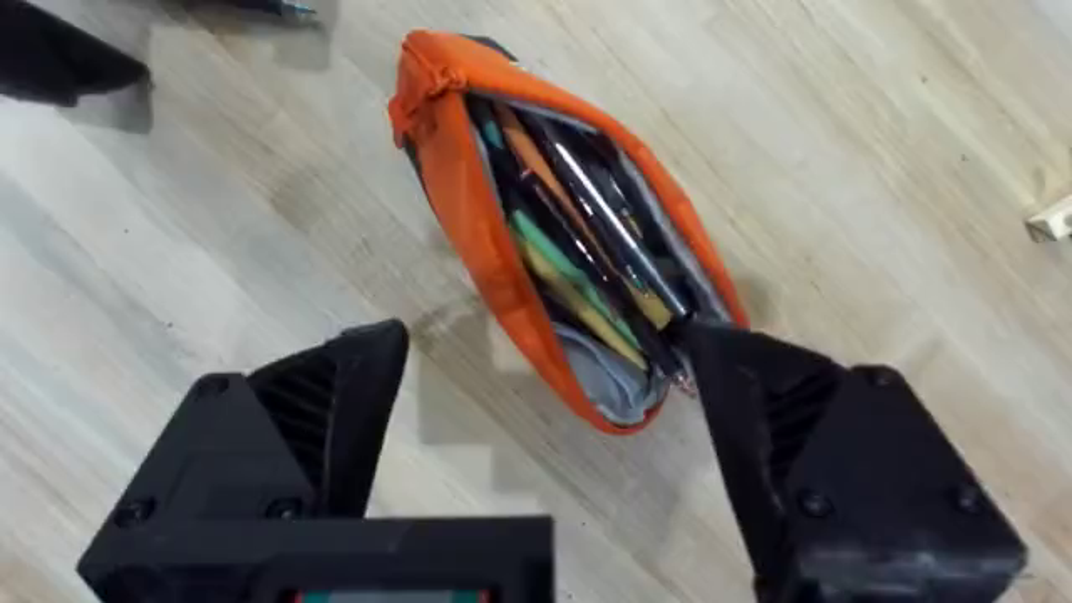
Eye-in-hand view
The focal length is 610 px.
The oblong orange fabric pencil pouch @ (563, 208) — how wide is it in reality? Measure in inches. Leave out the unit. 3.9
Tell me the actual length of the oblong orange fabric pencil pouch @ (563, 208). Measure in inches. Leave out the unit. 8.8
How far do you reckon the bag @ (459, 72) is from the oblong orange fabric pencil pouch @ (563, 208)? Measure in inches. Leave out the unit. 3.5
